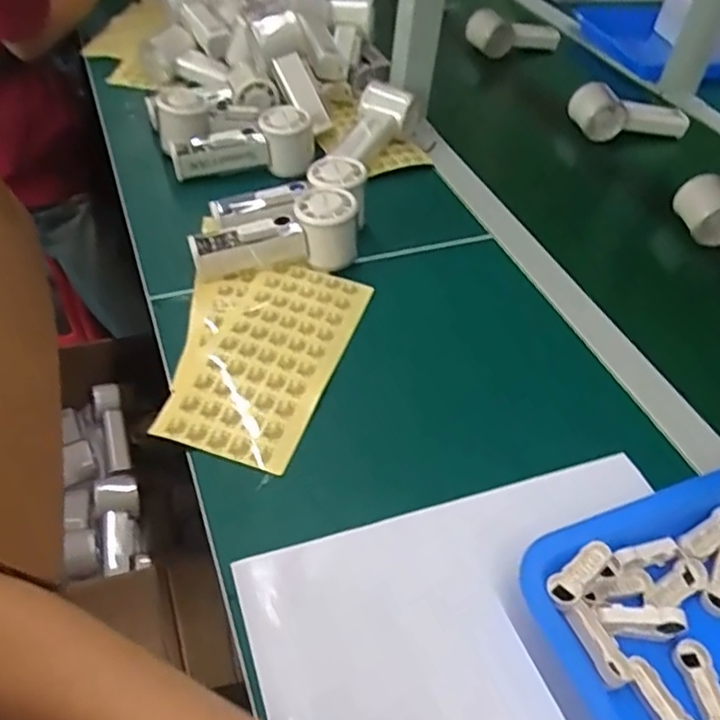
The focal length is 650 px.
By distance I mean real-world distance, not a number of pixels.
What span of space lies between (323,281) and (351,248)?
0.042 metres

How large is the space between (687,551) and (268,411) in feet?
0.988

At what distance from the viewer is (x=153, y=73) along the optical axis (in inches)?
35.47

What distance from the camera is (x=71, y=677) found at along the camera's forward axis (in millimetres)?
259

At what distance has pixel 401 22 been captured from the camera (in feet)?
2.588

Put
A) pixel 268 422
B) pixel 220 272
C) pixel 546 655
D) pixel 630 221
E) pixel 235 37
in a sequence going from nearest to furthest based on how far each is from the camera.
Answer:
pixel 546 655 < pixel 268 422 < pixel 220 272 < pixel 235 37 < pixel 630 221

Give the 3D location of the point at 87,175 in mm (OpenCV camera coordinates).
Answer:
(-446, -302, 1064)

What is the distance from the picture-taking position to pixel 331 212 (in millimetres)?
590

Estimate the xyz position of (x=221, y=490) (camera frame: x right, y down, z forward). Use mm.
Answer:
(-95, 89, 444)

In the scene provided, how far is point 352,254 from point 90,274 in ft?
2.242

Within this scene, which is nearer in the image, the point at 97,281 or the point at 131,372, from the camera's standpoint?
the point at 131,372

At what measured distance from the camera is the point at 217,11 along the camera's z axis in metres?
0.914

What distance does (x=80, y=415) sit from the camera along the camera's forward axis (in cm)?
102.6

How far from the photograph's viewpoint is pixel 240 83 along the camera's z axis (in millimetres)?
792

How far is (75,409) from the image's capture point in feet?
3.388

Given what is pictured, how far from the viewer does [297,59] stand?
0.788 metres

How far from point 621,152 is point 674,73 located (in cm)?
20.3

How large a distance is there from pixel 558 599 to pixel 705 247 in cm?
52.0

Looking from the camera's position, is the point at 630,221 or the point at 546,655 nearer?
the point at 546,655

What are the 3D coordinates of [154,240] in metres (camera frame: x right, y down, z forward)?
(-0.271, -0.157, 0.859)

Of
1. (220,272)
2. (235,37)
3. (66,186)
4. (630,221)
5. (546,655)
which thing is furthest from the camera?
(66,186)

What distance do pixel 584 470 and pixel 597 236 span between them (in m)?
0.586

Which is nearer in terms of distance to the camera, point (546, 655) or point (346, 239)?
point (546, 655)
